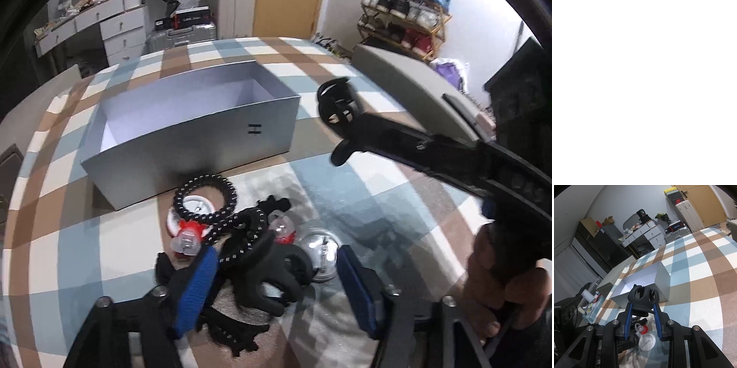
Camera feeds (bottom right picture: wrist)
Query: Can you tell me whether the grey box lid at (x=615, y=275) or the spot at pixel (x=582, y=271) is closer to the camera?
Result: the grey box lid at (x=615, y=275)
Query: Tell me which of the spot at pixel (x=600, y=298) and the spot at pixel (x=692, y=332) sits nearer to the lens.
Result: the spot at pixel (x=692, y=332)
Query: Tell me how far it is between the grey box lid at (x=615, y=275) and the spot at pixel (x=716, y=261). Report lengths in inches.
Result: 23.7 inches
